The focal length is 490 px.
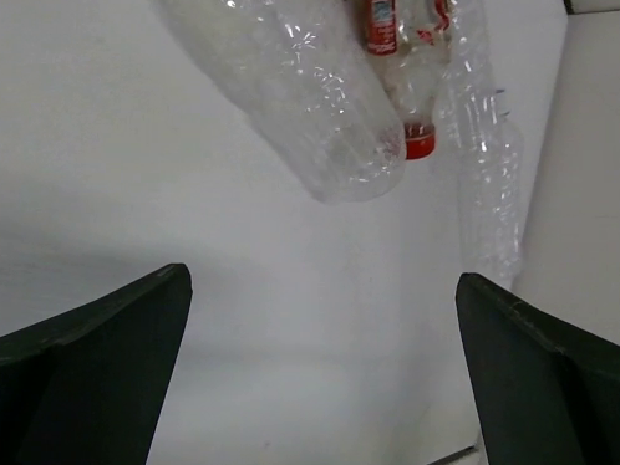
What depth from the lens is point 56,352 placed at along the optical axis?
0.085 m

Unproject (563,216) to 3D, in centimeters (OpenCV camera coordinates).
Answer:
(39.3, -2.4, 73.4)

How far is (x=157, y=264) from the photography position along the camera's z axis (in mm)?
247

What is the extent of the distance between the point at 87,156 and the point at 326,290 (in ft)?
0.648

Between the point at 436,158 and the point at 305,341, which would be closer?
the point at 305,341

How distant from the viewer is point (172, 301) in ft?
0.460

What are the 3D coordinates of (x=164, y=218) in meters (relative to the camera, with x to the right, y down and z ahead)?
(-0.072, -0.007, 0.247)

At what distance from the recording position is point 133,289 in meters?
0.124

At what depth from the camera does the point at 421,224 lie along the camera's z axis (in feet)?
1.526

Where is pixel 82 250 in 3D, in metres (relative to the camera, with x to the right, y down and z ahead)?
(-0.098, 0.008, 0.217)

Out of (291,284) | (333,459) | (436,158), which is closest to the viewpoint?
(291,284)

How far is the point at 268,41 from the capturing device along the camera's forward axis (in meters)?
0.282

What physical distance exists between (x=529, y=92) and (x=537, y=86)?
0.136ft

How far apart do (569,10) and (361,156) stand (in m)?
0.671

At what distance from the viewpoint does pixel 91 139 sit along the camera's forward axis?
21.3 cm

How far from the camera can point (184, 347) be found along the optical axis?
26.8 cm

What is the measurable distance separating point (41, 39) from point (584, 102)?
2.618ft

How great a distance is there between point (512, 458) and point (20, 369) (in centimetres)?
9.3

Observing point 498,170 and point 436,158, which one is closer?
point 436,158

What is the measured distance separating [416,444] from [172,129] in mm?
446

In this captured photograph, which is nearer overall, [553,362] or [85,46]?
[553,362]

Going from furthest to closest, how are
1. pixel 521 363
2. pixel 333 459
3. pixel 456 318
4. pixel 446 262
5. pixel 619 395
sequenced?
pixel 456 318 > pixel 446 262 > pixel 333 459 > pixel 521 363 > pixel 619 395

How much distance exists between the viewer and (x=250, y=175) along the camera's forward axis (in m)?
0.287
